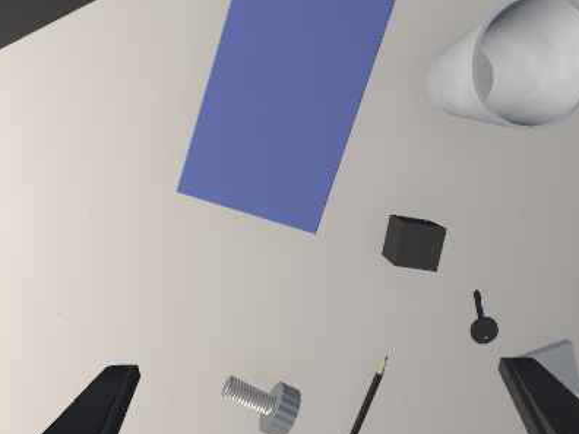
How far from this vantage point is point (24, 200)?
419 mm

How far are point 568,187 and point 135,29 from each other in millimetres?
421

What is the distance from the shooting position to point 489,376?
0.493 meters

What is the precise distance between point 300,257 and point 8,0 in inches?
44.89

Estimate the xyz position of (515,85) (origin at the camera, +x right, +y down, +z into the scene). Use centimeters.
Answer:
(18.9, -11.0, 40.6)

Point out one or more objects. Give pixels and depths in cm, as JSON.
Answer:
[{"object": "bolt", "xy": [271, 405], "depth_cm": 44.1}, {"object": "block", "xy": [414, 243], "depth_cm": 41.8}, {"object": "key", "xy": [483, 323], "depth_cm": 47.8}, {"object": "tile", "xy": [559, 363], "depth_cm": 48.8}, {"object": "pencil", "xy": [361, 415], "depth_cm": 47.8}, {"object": "cup", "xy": [519, 63], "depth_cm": 39.9}]

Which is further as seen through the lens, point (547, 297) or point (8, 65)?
point (547, 297)

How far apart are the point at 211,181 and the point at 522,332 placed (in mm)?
353

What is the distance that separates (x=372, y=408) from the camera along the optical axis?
486mm

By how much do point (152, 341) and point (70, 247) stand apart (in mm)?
114

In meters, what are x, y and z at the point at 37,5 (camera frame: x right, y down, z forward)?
(-0.610, -0.511, 1.180)

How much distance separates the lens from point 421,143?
444 mm

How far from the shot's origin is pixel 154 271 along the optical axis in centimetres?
44.0

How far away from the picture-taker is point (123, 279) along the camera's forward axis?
1.440 feet

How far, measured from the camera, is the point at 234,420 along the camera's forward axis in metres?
0.474

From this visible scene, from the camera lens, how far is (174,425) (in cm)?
46.9
